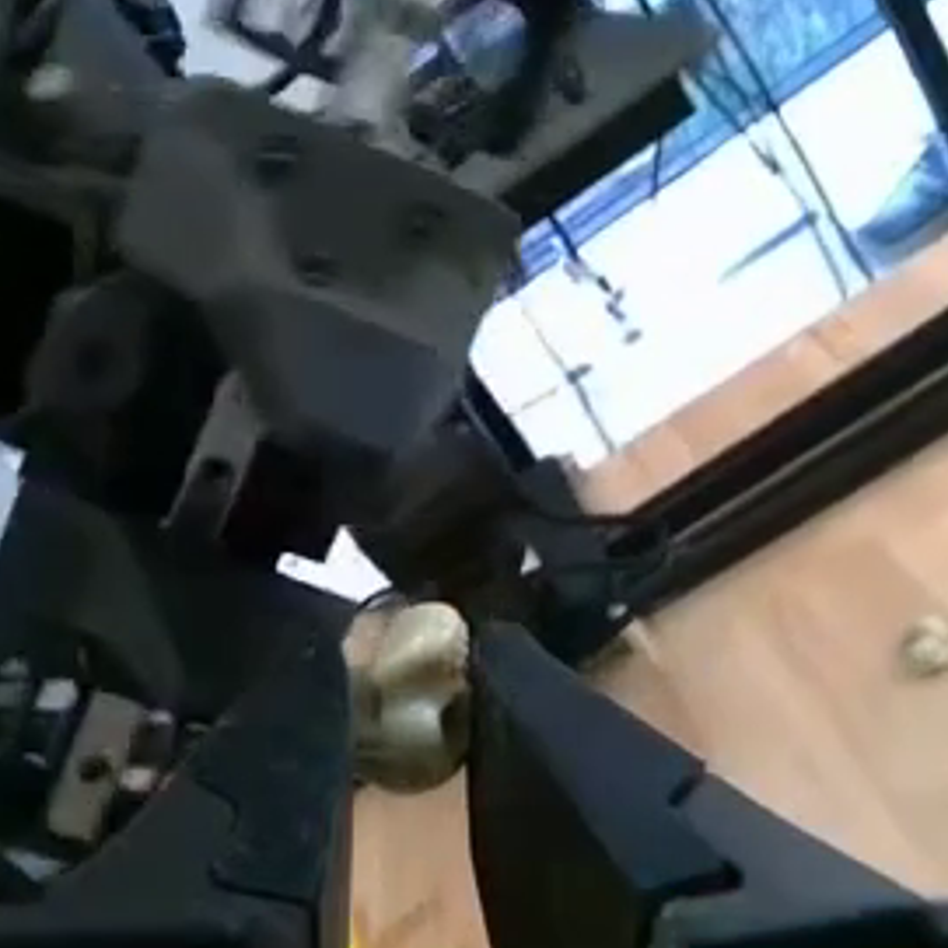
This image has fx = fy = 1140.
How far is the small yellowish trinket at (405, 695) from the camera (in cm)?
10.9
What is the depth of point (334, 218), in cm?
17.3
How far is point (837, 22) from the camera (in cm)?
313.6
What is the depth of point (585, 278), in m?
3.357
